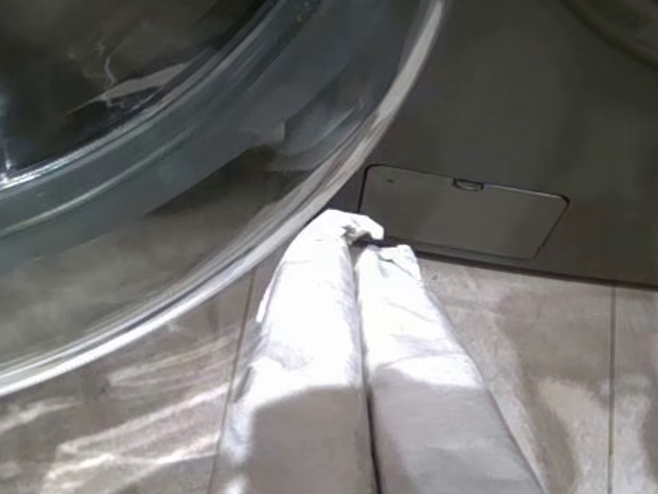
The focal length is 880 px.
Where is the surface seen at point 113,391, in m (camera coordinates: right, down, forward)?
(-0.197, 0.130, 0.778)

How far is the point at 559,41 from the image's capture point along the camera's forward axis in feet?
1.860

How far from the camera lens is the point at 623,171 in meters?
0.679

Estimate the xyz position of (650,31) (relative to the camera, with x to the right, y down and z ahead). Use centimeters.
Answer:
(19.5, -13.1, 56.7)

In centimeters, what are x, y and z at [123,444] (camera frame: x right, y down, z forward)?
(-18.4, 17.5, 75.6)

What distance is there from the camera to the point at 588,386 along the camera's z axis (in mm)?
803

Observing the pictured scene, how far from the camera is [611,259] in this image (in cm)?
79.8

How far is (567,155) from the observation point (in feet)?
2.200

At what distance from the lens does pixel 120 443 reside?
756mm

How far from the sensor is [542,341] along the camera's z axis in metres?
0.822

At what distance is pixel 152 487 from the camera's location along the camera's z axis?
74.0cm

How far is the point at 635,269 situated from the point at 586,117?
23.2cm

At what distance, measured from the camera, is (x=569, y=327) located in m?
0.829

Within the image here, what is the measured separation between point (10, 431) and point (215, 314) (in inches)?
8.35
